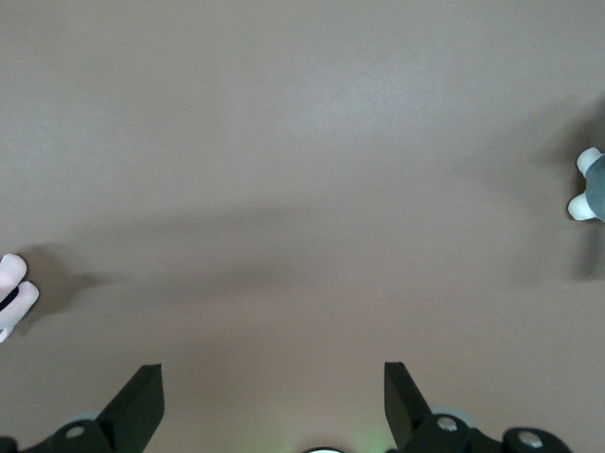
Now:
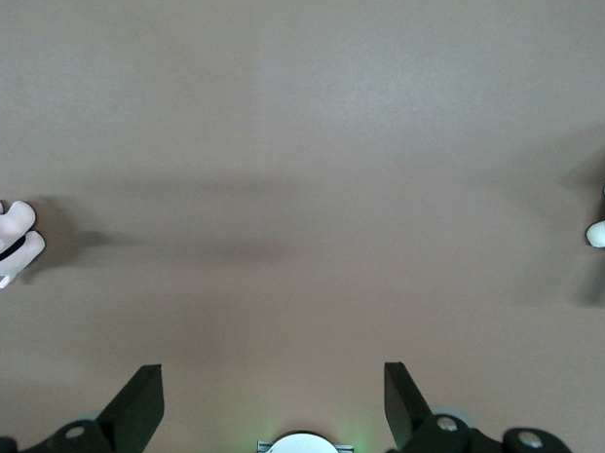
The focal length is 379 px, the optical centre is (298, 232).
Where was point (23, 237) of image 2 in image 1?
[16, 288]
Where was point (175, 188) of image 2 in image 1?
[159, 220]
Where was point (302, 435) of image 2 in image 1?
[320, 452]
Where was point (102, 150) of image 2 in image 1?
[84, 193]
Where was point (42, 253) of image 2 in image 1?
[37, 302]
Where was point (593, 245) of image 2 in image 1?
[576, 218]
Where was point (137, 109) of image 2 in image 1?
[113, 149]
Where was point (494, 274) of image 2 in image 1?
[484, 261]
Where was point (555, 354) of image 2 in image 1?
[560, 333]
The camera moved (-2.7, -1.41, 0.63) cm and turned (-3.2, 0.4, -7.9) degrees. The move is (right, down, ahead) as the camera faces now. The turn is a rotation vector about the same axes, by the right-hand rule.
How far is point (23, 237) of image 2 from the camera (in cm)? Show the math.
Match in image 1: (16, 288)
Lens distortion: small
Without the rotation = (16, 288) rotated by (3.2, -0.4, 7.9) degrees = (9, 227)
Disparity in x = 9 − 23 = -14 px
Pixels from centre = 9 − 298 = -289 px
Depth = (focal length × move right − pixels from centre × move ahead) / disparity = (379 × (-2.7) − (-289) × 0.63) / (-14) = (-1023.3 − (-182.07)) / (-14) = -841.23 / (-14) = 60.1 cm
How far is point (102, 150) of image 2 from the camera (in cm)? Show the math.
Match in image 1: (84, 193)
Lens distortion: small
Without the rotation = (84, 193) rotated by (3.2, -0.4, 7.9) degrees = (87, 142)
Disparity in x = 87 − 102 = -15 px
Pixels from centre = 87 − 298 = -211 px
Depth = (focal length × move right − pixels from centre × move ahead) / disparity = (379 × (-2.7) − (-211) × 0.63) / (-15) = (-1023.3 − (-132.93)) / (-15) = -890.37 / (-15) = 59.4 cm
